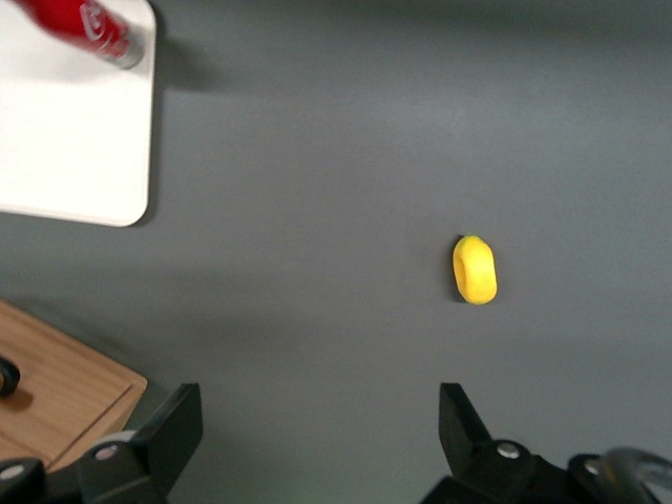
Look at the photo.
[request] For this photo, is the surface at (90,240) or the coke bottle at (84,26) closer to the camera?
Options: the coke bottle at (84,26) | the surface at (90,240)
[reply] the coke bottle at (84,26)
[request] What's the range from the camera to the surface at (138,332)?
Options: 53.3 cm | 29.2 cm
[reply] 53.3 cm
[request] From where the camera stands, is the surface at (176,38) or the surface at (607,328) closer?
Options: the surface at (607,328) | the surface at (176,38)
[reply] the surface at (176,38)
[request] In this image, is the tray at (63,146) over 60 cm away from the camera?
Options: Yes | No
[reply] No
